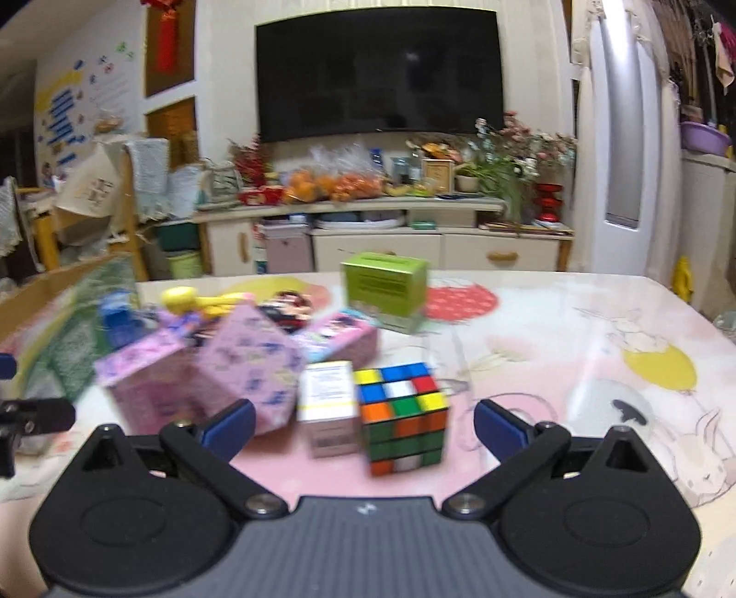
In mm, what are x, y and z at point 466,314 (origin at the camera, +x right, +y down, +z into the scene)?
(114, -9, 381)

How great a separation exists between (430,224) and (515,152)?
20.83 inches

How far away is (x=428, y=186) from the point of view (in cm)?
131.2

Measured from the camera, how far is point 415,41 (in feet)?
3.738

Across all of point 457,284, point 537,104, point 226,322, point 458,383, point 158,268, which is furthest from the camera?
point 158,268

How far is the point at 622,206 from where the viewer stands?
106.2 cm

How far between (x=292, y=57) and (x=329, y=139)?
464 millimetres

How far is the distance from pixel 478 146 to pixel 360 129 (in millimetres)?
536

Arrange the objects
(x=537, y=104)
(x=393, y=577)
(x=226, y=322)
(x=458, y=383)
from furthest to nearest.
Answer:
(x=537, y=104) → (x=458, y=383) → (x=226, y=322) → (x=393, y=577)

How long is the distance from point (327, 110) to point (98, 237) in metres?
1.264

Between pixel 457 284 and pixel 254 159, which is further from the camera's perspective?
pixel 254 159

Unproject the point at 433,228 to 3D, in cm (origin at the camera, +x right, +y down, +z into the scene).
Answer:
(26.4, -37.4, 131.4)

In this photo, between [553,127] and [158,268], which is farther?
[158,268]

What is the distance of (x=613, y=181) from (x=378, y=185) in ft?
3.213

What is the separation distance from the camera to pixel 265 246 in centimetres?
137.6

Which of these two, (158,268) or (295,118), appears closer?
(295,118)

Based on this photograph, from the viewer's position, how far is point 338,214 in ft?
4.477

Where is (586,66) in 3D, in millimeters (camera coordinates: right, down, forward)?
(918, -1074, 903)

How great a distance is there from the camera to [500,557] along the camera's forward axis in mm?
43

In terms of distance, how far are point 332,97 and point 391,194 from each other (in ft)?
1.820

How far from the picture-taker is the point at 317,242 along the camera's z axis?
135.1 cm

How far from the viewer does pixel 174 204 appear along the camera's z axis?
150.4 centimetres

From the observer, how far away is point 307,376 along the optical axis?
22.5 centimetres
